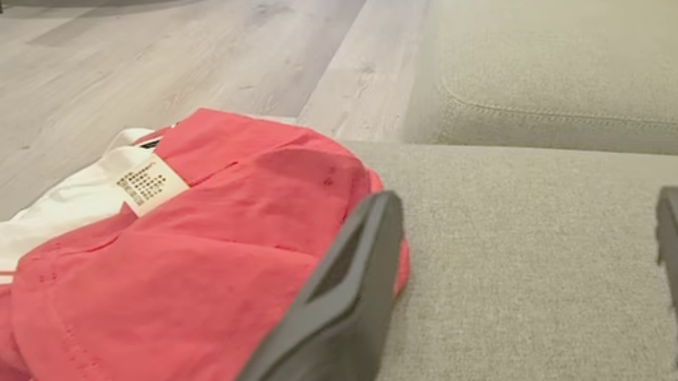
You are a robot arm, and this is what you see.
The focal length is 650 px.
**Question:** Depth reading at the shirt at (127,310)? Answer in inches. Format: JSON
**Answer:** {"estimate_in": 11.4}

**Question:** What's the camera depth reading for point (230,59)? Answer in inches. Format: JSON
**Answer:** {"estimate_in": 65.2}

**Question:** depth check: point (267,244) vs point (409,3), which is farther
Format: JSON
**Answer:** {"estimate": "point (409,3)"}

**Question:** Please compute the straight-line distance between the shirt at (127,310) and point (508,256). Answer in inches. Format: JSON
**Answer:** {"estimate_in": 7.4}

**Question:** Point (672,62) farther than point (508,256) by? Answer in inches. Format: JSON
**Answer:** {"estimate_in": 13.1}

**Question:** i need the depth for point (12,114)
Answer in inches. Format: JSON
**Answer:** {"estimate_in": 55.3}

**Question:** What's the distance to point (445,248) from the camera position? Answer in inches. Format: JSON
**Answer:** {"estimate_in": 14.7}

